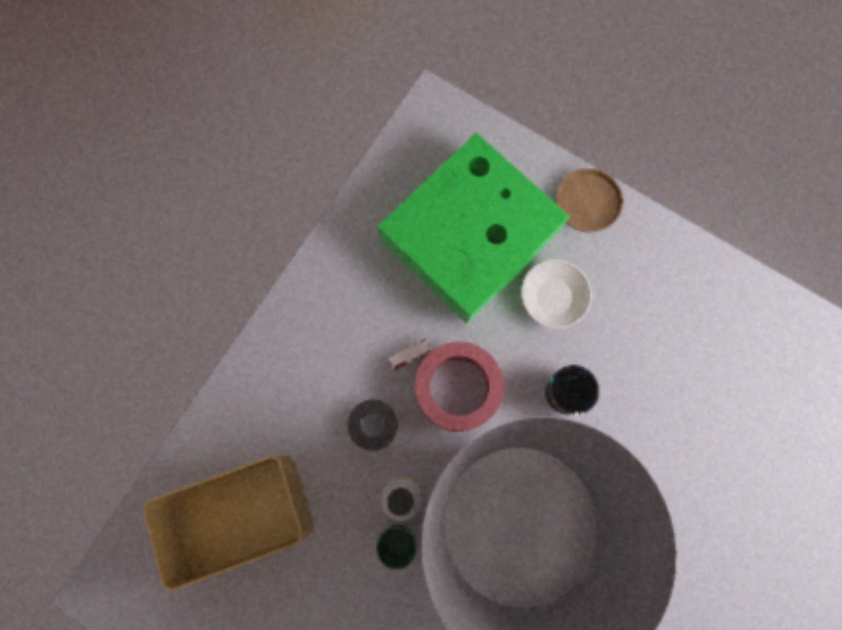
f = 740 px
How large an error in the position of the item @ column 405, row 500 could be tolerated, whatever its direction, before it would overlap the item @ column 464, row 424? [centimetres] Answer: 7
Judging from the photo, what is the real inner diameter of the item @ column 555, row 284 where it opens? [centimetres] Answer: 9
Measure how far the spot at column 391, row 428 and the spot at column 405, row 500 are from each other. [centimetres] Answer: 14
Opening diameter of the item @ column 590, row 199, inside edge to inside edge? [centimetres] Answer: 9
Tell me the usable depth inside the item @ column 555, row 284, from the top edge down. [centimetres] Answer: 2
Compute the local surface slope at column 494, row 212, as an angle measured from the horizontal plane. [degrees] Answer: 1
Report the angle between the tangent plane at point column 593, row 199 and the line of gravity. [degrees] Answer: 90
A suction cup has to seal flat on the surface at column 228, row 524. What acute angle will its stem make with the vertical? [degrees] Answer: 0
